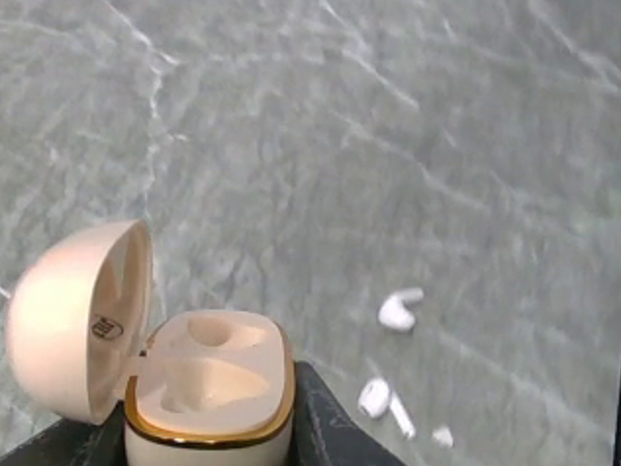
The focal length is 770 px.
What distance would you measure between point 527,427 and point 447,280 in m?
0.092

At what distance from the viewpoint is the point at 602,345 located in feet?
1.252

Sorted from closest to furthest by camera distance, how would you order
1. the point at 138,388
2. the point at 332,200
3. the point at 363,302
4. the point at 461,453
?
the point at 138,388 → the point at 461,453 → the point at 363,302 → the point at 332,200

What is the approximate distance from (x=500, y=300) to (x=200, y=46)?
307 mm

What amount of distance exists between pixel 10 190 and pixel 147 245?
0.381 m

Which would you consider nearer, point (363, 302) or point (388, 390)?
point (388, 390)

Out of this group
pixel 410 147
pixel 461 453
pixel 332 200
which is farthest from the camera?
pixel 410 147

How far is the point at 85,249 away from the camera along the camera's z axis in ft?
0.332

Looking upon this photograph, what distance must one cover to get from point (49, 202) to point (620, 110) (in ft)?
1.195

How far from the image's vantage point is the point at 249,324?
13.1 cm

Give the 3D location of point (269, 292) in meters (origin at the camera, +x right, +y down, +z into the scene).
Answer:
(-0.022, 0.032, 0.410)

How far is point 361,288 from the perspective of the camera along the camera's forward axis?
41.1 cm

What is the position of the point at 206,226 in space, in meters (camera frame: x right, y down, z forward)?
(-0.061, -0.004, 0.446)

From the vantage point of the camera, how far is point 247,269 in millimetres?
422

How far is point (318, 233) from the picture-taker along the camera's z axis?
1.442 ft

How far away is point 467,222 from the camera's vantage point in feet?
1.451

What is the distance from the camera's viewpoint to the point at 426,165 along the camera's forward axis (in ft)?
1.564

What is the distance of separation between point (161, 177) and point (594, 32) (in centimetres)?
32.7

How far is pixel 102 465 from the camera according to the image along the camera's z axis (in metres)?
0.089

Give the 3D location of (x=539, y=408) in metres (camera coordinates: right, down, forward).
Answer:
(0.106, 0.081, 0.358)

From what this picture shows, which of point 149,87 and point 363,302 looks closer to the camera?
point 363,302

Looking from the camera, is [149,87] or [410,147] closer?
[410,147]

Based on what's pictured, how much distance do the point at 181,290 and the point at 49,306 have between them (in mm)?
324
